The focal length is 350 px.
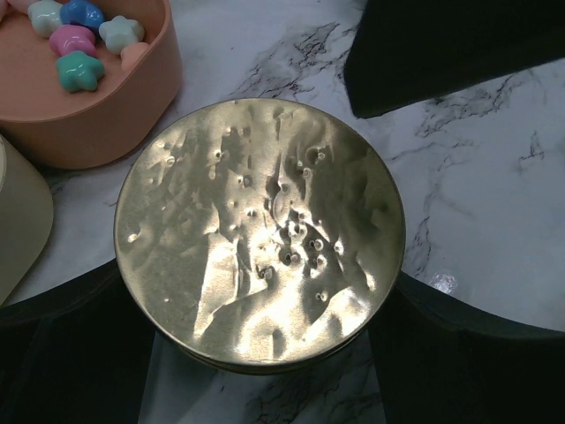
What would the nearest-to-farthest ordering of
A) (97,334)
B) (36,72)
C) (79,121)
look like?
(97,334) < (79,121) < (36,72)

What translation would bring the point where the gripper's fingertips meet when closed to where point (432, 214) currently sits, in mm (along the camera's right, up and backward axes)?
(82, 20, -27)

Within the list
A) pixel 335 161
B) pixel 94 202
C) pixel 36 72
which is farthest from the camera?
pixel 36 72

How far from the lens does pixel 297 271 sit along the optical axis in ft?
0.300

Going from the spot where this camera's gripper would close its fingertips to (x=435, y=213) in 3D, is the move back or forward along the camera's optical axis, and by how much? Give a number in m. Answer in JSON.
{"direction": "forward", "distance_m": 0.028}

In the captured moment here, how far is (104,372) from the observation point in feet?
0.268

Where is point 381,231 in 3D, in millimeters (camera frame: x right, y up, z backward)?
(27, -4, -98)

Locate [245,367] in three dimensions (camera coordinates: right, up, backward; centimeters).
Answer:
(-0.9, -3.6, -8.3)

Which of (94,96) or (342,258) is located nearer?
(342,258)

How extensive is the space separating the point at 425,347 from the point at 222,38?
21.3 cm

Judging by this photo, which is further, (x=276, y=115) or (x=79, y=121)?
(x=79, y=121)

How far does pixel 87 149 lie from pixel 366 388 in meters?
0.158

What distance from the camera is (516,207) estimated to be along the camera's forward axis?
0.596 ft

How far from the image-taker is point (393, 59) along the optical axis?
0.235ft

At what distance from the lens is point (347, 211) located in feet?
0.326

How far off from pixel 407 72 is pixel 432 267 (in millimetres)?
117

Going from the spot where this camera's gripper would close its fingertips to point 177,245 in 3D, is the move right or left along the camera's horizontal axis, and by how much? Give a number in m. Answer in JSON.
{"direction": "left", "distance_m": 0.022}

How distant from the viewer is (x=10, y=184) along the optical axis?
123 millimetres

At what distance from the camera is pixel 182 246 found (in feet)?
0.301

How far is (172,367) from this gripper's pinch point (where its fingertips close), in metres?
0.059

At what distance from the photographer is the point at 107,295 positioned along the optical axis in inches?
3.68

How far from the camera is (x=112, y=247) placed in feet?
0.516

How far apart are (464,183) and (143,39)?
0.653ft

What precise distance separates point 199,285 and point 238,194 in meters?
0.027

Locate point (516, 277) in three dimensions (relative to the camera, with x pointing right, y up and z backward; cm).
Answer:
(11.2, -3.0, -16.5)

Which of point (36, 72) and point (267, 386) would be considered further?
point (36, 72)

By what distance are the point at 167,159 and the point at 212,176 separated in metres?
0.014
